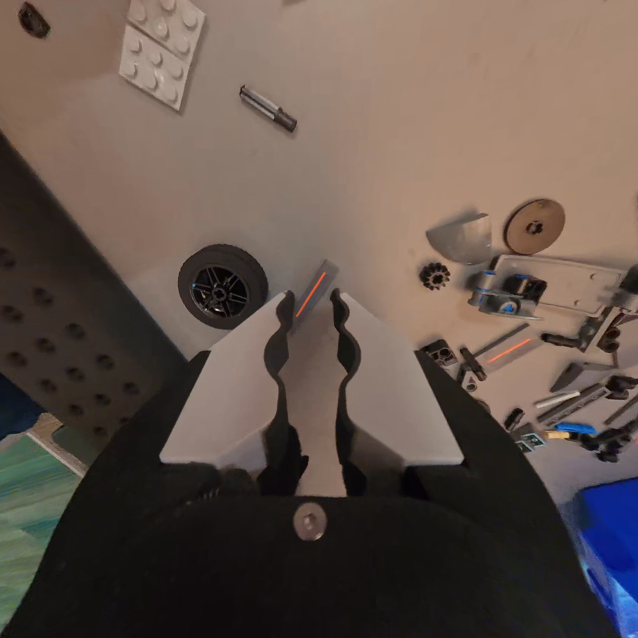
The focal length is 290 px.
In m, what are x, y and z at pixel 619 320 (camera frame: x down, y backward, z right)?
(0.001, -0.149, 0.152)

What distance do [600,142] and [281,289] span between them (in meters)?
0.148

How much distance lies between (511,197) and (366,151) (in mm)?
67

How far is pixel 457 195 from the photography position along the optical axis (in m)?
0.130

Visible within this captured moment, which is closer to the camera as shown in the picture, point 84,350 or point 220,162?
point 220,162

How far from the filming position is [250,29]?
10.7 centimetres

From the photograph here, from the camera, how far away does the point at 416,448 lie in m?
0.065

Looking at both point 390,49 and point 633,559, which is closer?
point 390,49

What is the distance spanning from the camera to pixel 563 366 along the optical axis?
17.0cm

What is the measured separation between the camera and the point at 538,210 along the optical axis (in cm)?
12.9

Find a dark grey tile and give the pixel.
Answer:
(314, 294)

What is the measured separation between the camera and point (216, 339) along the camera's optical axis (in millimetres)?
173

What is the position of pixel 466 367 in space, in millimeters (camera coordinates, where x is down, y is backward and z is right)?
(28, -168, 85)

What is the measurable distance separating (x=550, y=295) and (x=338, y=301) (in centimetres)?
10.9

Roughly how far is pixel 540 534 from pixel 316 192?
0.431 feet

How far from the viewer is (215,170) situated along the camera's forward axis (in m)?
0.130

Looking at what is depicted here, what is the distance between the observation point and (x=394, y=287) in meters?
0.152

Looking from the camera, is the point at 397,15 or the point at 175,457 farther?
the point at 397,15
